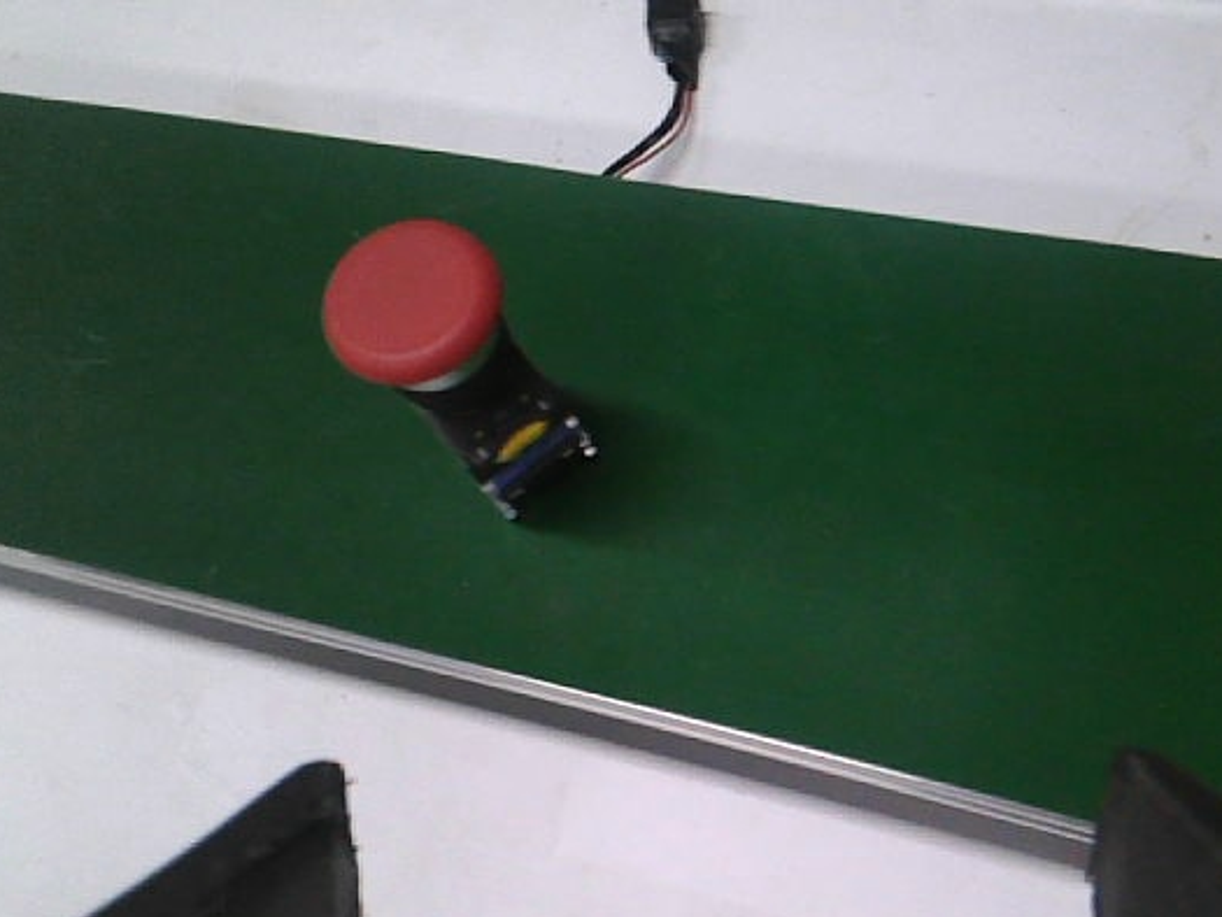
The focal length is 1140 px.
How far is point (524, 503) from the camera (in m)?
0.294
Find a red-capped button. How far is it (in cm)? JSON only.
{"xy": [413, 303], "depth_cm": 21.9}
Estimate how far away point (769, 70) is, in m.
0.428
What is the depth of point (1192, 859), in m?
0.090
